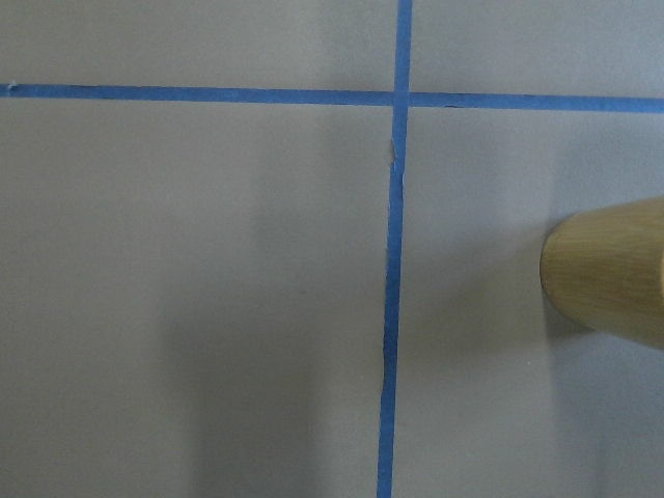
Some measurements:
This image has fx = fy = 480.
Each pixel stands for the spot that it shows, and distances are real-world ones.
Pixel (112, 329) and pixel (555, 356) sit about 0.31 metres from each other.
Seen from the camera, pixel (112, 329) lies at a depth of 0.34 metres.
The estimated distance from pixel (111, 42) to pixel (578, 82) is 0.33 metres.
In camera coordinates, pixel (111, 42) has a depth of 0.35 metres.
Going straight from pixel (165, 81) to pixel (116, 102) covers 0.04 metres.
